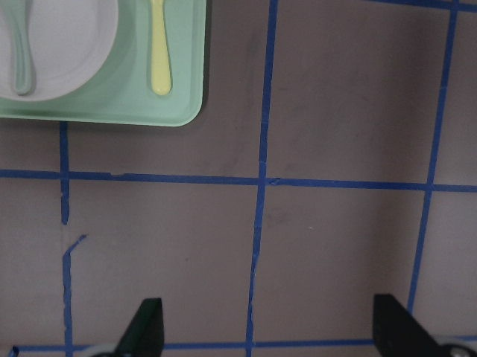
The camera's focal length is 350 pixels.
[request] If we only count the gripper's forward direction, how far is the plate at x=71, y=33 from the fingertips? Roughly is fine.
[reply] 25 cm
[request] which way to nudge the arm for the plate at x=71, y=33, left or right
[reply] left
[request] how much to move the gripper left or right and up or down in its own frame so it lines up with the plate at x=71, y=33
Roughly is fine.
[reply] 21 cm left / 20 cm up
